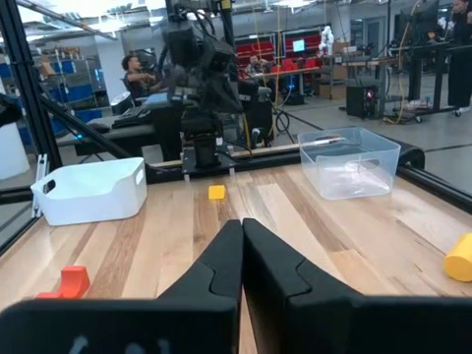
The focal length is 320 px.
Which side of the image would the orange block at pixel (74, 275) move toward on its way to the yellow cylinder block at pixel (465, 260), the left or the right?
=> right
Does 0.57 meters of forward motion undershoot the orange block at pixel (74, 275), in terms of where the gripper's fingertips end up? True or false?
=> False
